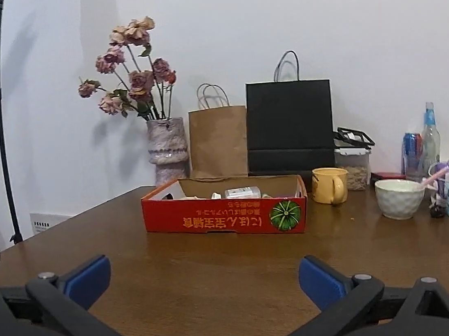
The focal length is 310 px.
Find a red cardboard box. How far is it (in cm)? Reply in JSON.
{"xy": [281, 213], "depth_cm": 54.9}
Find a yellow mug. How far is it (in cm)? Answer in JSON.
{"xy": [328, 182], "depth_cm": 70.2}
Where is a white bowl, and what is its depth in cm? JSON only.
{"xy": [399, 197], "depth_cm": 52.6}
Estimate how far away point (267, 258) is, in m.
0.46
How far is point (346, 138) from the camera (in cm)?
79.9
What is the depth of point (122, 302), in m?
0.37
